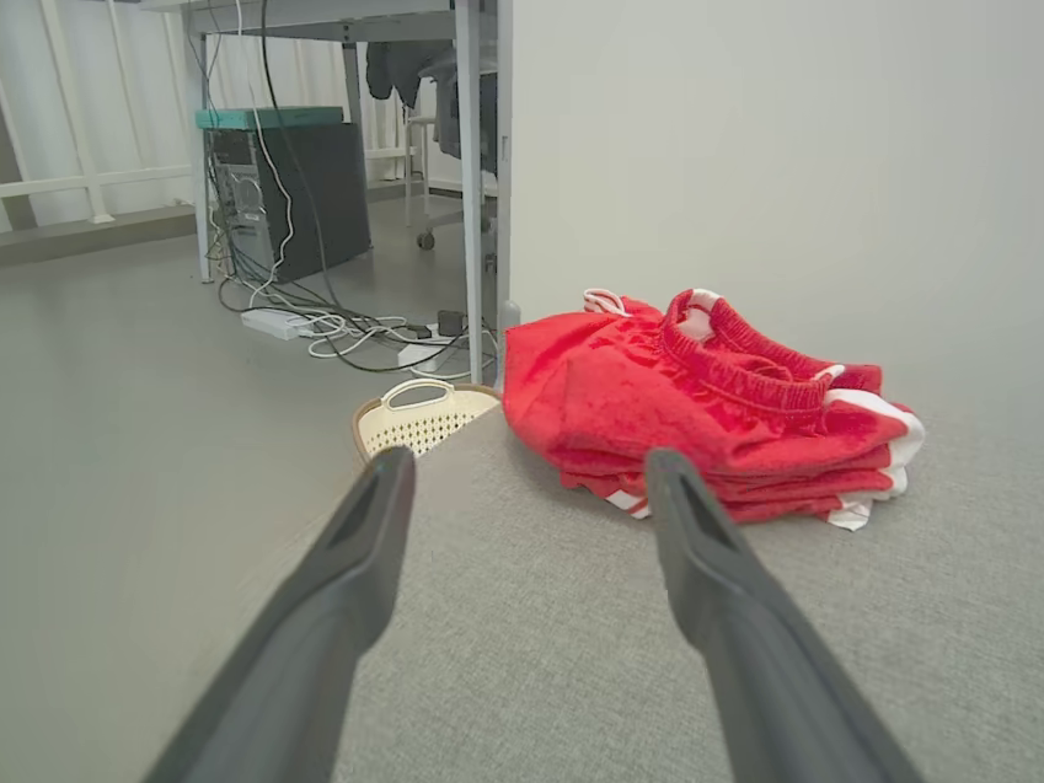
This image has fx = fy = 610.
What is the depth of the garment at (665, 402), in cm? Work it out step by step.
Physical size: about 23.2 cm
Edge pixels: (501, 393), (918, 418)
Apparent size = sqrt((918 - 501)^2 + (418 - 393)^2) = 418 px
Depth = focal length * physical size / apparent size = 610 * 23.2 / 418 = 33.9 cm
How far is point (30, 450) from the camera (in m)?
1.08
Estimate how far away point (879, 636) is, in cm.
25.9
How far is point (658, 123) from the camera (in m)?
0.83
